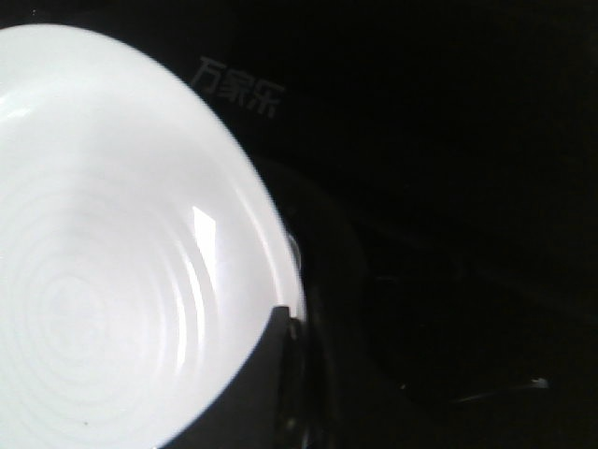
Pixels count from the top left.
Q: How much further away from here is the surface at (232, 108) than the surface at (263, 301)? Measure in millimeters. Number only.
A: 91
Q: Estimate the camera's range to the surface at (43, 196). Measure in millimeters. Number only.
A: 137
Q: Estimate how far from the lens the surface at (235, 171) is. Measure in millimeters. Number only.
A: 124
